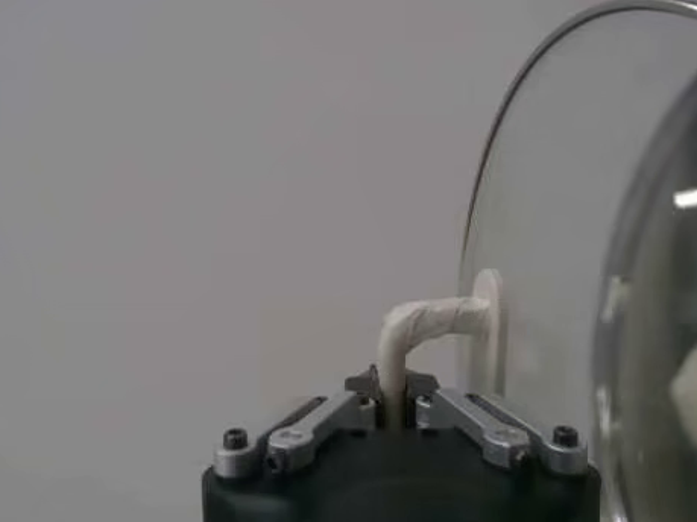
How far are the surface at (145, 18) and the surface at (404, 62) from each other?
About 31.1 cm
The surface at (9, 40) and the surface at (25, 296): distance?
About 30.3 cm
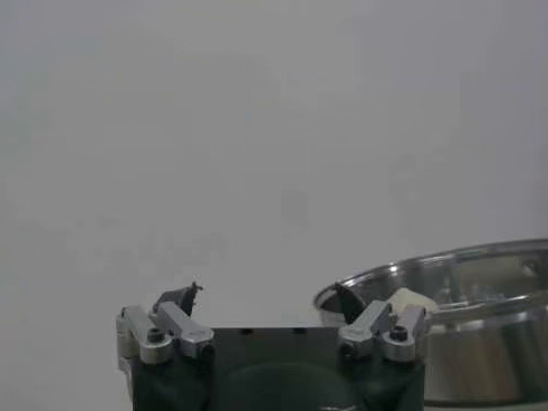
How far are the surface at (117, 41) and the surface at (521, 103) from each other?
About 86.1 cm
The surface at (161, 153) and the surface at (37, 383): distance?
About 45.3 cm
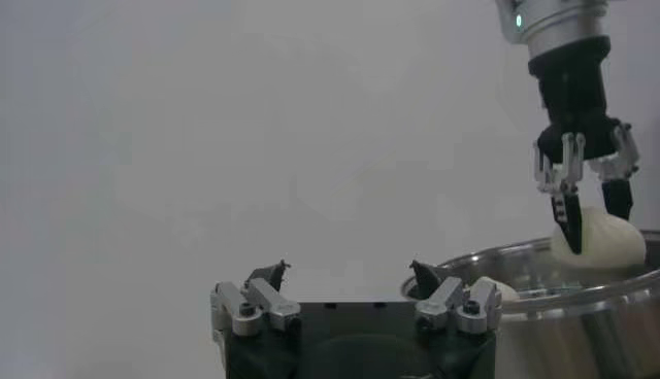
How far are the surface at (496, 133) and the surface at (64, 220) from each other?
About 88.4 cm
The surface at (645, 89) and the surface at (242, 184): distance?
About 102.6 cm
